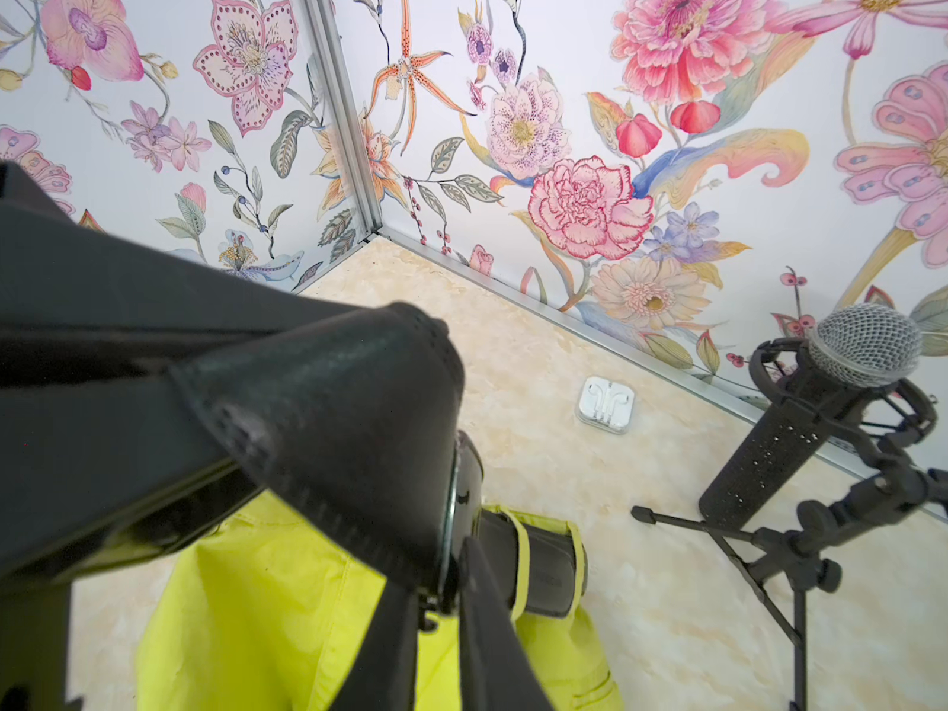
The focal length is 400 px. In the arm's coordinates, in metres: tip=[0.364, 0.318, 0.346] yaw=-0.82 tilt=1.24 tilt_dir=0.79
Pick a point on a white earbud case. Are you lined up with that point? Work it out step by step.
White earbud case: at (605, 404)
Where the gripper would land, going straight down: (482, 704)
Gap right in the picture ≈ 0.165 m
Gap up in the picture ≈ 0.255 m
Picture right, in the arm's axes = (cos(yaw), sin(yaw)) = (cos(-0.82), sin(-0.82)) = (0.682, -0.731)
Picture up, in the arm's axes = (-sin(yaw), cos(yaw)) = (0.731, 0.682)
Move = gap right · picture right + gap up · picture up = 0.165 · (0.682, -0.731) + 0.255 · (0.731, 0.682) = (0.299, 0.053) m
Target = tip + move = (0.364, 0.318) + (0.299, 0.053) = (0.663, 0.371) m
Length of the move = √(0.299² + 0.053²) = 0.304 m
Lined up (within 0.02 m)? 0.304 ≥ 0.02, so no
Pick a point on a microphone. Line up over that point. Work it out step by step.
Microphone: at (806, 431)
Where the gripper would land, going straight down: (482, 704)
Gap right in the picture ≈ 0.248 m
Gap up in the picture ≈ 0.131 m
Picture right, in the arm's axes = (cos(yaw), sin(yaw)) = (cos(-0.82), sin(-0.82)) = (0.682, -0.731)
Picture up, in the arm's axes = (-sin(yaw), cos(yaw)) = (0.731, 0.682)
Move = gap right · picture right + gap up · picture up = 0.248 · (0.682, -0.731) + 0.131 · (0.731, 0.682) = (0.265, -0.092) m
Target = tip + move = (0.364, 0.318) + (0.265, -0.092) = (0.629, 0.226) m
Length of the move = √(0.265² + (-0.092)²) = 0.281 m
Already lined up (within 0.02 m)? 0.281 ≥ 0.02, so no
